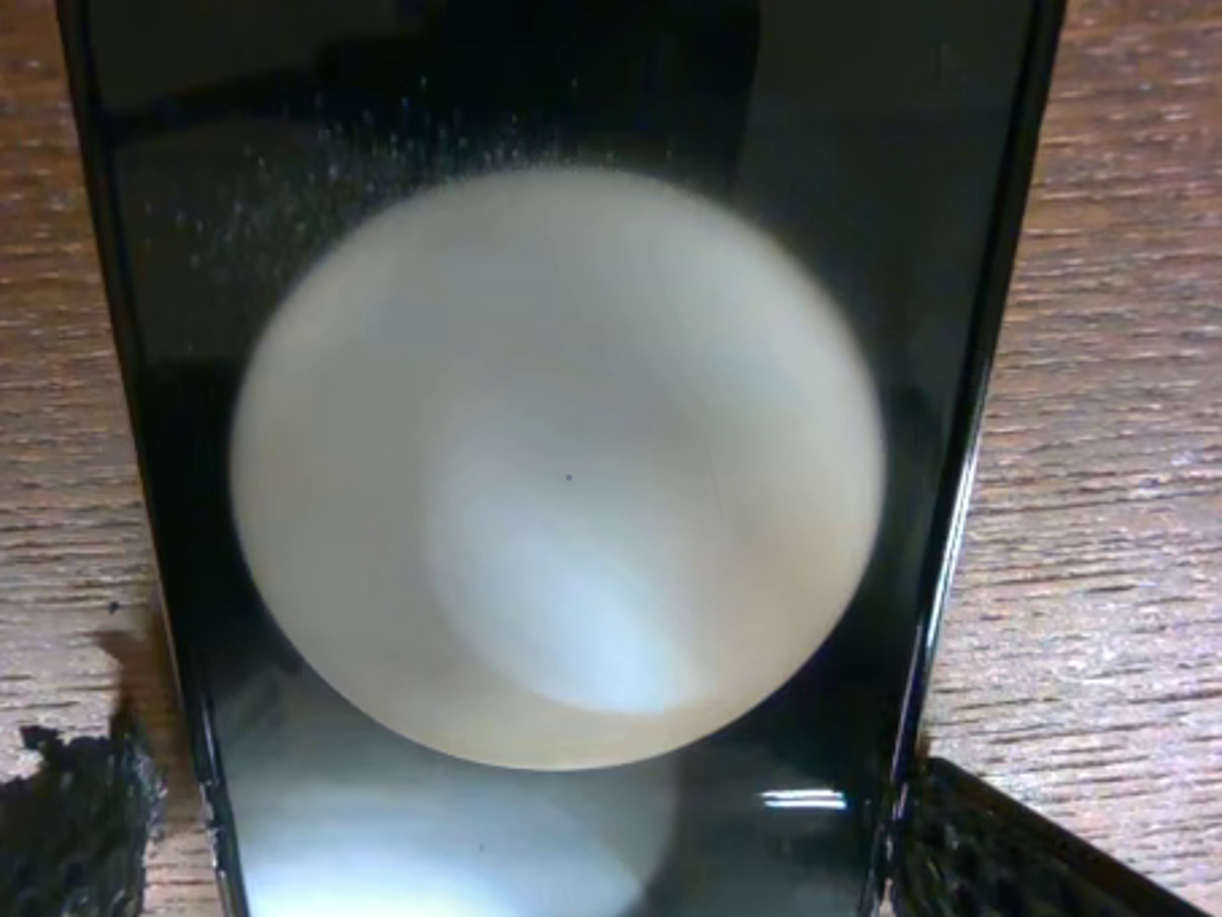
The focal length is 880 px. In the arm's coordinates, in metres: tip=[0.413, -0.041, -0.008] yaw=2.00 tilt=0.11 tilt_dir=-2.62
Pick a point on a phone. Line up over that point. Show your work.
Phone: pixel (273, 111)
Spot straight below the gripper: (527, 796)
Offset right in the image ≈ -0.022 m
Offset up in the image ≈ 0.068 m
Image right, in the arm's axes = (cos(yaw), sin(yaw)) = (cos(2.00), sin(2.00)) = (-0.416, 0.909)
Image up, in the arm's axes = (-sin(yaw), cos(yaw)) = (-0.909, -0.416)
Move = offset right * image right + offset up * image up = -0.022 * (-0.416, 0.909) + 0.068 * (-0.909, -0.416) = (-0.053, -0.048) m
Goal = tip + move = (0.413, -0.041) + (-0.053, -0.048) = (0.360, -0.089) m
Length of the move = sqrt((-0.053)^2 + (-0.048)^2) = 0.072 m
Lined up before moving (within 0.02 m)? 0.072 >= 0.02, so no
